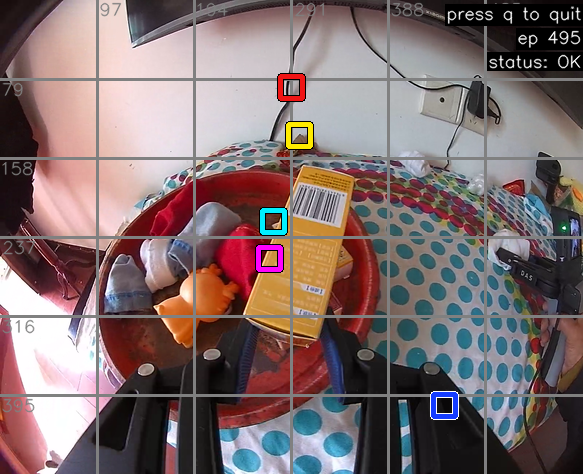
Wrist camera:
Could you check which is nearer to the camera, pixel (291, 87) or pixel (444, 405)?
pixel (444, 405)
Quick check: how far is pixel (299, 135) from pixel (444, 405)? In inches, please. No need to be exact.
18 inches
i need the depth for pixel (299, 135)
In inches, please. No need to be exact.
16 inches
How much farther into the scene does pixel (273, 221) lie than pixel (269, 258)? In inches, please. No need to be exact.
8 inches
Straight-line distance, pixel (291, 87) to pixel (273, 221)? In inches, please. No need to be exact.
11 inches
